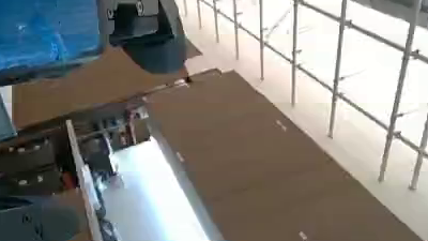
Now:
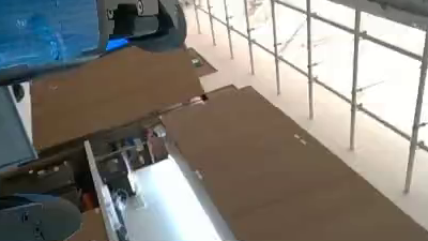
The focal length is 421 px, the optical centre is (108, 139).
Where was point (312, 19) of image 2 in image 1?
[299, 6]
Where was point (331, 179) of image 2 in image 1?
[309, 166]
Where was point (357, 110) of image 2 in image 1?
[338, 99]
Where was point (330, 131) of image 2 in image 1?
[310, 117]
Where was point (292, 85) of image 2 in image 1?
[276, 70]
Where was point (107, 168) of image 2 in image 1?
[88, 148]
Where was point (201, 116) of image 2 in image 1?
[185, 99]
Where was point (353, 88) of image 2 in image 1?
[335, 76]
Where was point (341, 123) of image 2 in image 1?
[322, 111]
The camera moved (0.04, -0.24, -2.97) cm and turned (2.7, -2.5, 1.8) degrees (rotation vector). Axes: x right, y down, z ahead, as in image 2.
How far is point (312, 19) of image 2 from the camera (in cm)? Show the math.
Same point in image 1: (299, 6)
Lens distortion: small
Without the rotation = (299, 6) rotated by (-2.7, 2.5, -1.8) degrees = (315, 19)
Disparity in x = 315 − 312 = 3 px, too small to triangulate
Estimated depth ≈ 329.2 cm
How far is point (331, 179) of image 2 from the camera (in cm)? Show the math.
Same point in image 1: (309, 166)
Lens distortion: small
Without the rotation = (309, 166) rotated by (-2.7, 2.5, -1.8) degrees = (334, 180)
Disparity in x = 334 − 331 = 3 px, too small to triangulate
Estimated depth ≈ 253.9 cm
